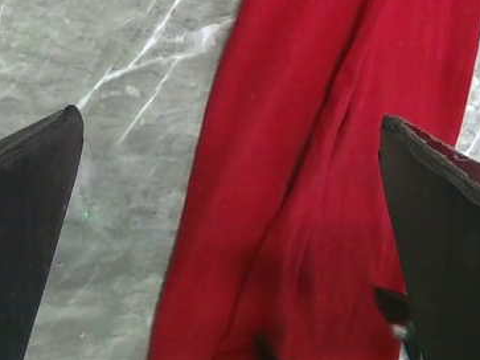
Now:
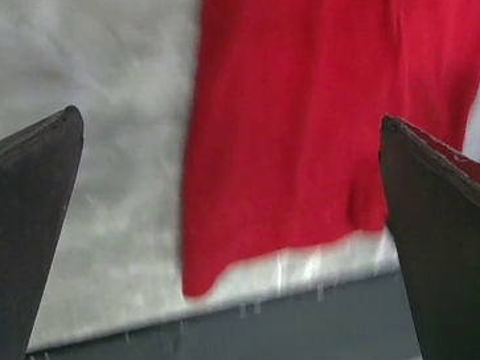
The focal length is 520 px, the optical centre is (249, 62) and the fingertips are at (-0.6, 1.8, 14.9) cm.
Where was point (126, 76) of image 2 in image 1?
[129, 232]
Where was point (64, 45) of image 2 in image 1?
[88, 198]
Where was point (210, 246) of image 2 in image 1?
out of view
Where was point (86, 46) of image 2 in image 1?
[105, 203]
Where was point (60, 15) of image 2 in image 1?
[90, 177]
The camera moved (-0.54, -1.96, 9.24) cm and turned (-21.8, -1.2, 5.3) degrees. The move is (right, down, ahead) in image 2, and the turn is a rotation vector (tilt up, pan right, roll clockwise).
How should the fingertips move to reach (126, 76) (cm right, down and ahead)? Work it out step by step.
Match in image 1: (129, 232)
Lens distortion: small, but the point shifts too little to triangulate reliably
Depth ~ 22.0 cm
Right of the camera = (x - centre x) * depth / focal length = (126 - 249) * 22.0 / 520 = -5.2 cm
Down from the camera = (y - centre y) * depth / focal length = (76 - 62) * 22.0 / 520 = 0.6 cm
Offset = (right, down, depth) - fingertips = (-5.2, 0.6, 22.0) - (-0.6, 1.8, 14.9) = (-4.6, -1.2, 7.1) cm
If I closed now, would that point be between the fingertips? no
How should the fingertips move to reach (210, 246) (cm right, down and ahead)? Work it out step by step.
Match in image 1: out of view, so can't triangulate
Depth ~ 27.1 cm
Right of the camera = (x - centre x) * depth / focal length = (210 - 249) * 27.1 / 520 = -2.0 cm
Down from the camera = (y - centre y) * depth / focal length = (246 - 62) * 27.1 / 520 = 9.6 cm
Offset = (right, down, depth) - fingertips = (-2.0, 9.6, 27.1) - (-0.6, 1.8, 14.9) = (-1.4, 7.8, 12.2) cm
If I closed now, would that point be between the fingertips? no
